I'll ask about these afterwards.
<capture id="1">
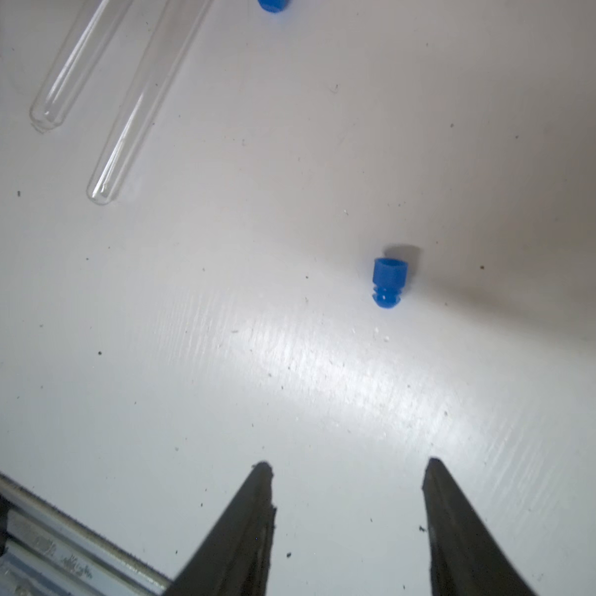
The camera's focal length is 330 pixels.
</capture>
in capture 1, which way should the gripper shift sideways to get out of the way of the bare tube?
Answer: Right.
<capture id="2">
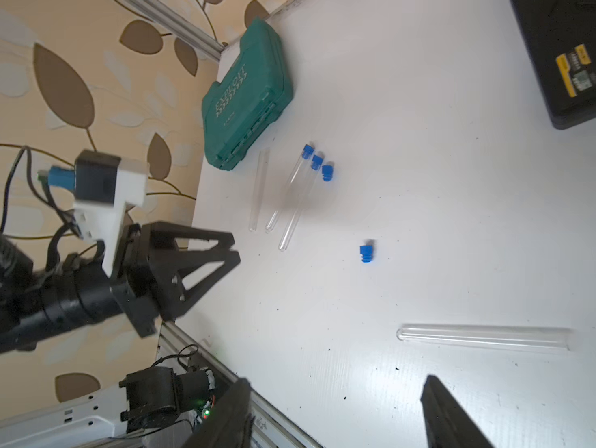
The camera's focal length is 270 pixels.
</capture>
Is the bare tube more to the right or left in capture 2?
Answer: Right.
